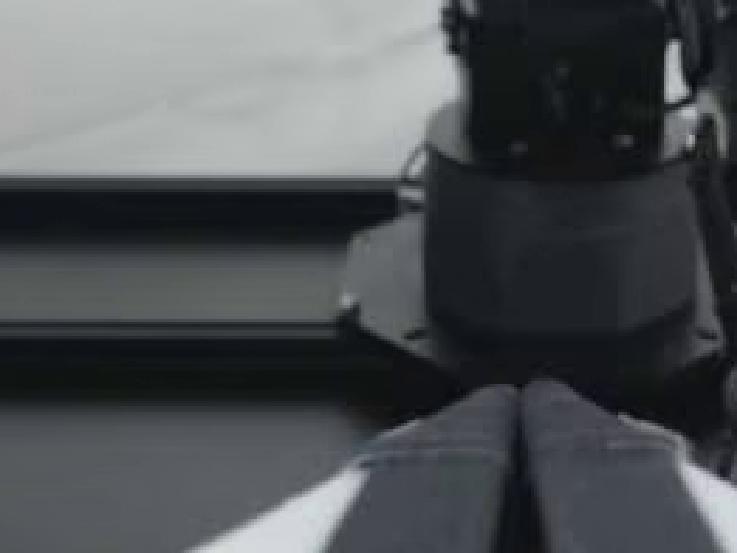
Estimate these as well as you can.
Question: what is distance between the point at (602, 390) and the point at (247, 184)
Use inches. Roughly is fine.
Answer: 12 in

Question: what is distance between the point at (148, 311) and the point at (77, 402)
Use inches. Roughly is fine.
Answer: 3 in

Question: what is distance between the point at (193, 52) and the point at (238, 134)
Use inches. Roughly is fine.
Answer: 2 in

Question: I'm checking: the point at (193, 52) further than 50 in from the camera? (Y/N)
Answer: N

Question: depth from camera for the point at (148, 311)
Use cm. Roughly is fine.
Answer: 86 cm

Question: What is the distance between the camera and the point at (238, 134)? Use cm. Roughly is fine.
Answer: 107 cm

